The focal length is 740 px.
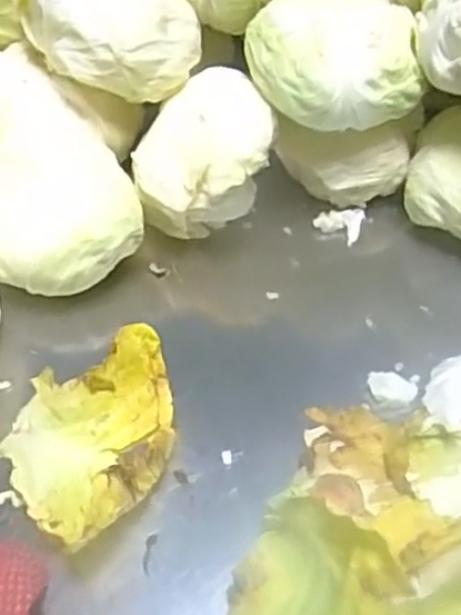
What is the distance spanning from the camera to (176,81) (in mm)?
666

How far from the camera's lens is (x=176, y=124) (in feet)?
2.163

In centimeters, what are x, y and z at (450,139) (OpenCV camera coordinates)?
(19.6, -14.9, 65.8)

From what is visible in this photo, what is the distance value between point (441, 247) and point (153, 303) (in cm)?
27.0

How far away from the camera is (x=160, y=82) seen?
25.88 inches

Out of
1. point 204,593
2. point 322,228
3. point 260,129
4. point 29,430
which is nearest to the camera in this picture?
point 204,593

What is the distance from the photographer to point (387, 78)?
1.940 feet

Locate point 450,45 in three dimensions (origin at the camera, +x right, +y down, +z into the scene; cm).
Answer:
(16.7, -19.8, 56.2)

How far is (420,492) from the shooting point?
1.697ft

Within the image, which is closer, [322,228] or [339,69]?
[339,69]

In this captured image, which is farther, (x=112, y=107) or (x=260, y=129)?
(x=112, y=107)

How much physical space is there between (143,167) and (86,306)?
13.4 centimetres

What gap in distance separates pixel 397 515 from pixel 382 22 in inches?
15.14

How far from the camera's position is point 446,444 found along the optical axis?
53.4 centimetres

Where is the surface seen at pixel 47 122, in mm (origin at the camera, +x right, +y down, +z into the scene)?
(-163, -165, 689)

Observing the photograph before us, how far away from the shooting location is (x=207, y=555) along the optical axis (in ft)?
1.640

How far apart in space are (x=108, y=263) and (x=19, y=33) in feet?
0.845

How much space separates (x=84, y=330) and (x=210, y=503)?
8.74 inches

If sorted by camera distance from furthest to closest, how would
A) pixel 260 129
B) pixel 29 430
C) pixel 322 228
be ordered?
pixel 322 228
pixel 260 129
pixel 29 430

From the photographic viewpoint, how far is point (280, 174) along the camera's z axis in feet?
2.353

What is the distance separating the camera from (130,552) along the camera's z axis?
516 mm

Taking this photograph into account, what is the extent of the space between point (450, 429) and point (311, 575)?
143mm

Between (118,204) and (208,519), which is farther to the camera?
(118,204)
